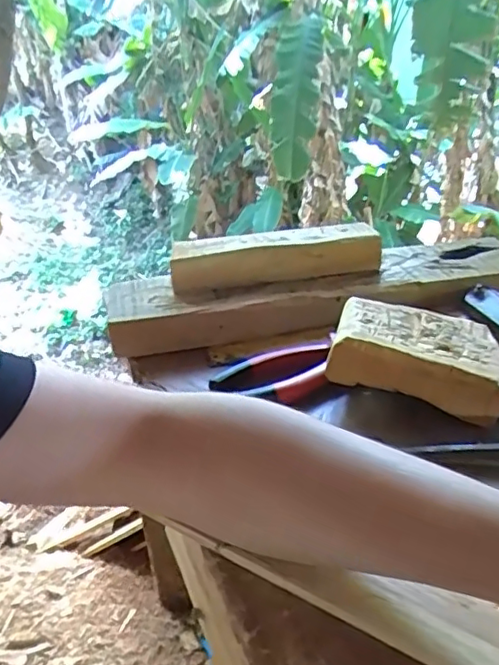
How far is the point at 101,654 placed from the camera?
114.5 cm

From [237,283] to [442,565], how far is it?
1.319 ft

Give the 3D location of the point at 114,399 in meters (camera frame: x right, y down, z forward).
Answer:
(-0.075, 0.037, 0.331)

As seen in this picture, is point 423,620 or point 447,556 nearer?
point 447,556

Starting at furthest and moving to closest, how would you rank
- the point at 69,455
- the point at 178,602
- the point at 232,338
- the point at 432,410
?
the point at 178,602 → the point at 232,338 → the point at 432,410 → the point at 69,455

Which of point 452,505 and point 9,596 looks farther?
point 9,596

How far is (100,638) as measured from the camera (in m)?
1.19

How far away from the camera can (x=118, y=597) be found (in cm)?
131.3

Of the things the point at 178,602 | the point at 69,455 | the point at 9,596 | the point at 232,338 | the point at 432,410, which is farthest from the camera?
the point at 9,596

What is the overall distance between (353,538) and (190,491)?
0.09 meters

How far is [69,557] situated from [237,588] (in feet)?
4.78

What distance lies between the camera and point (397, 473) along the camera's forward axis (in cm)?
27.4

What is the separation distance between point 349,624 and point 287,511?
0.07 m

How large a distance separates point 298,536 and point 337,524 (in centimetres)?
2.4

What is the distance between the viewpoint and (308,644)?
0.30 metres

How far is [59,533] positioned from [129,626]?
3.165 ft

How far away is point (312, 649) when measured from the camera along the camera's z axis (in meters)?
0.30

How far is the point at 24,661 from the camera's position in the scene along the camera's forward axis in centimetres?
114.8

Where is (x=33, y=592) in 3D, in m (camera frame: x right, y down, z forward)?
(-0.501, 0.603, 1.381)

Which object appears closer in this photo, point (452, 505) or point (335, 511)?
point (452, 505)

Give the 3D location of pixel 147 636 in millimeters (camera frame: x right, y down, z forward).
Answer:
(-201, 600, 1172)

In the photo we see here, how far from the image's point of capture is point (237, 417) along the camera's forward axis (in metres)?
0.32

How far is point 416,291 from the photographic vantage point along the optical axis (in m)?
0.60
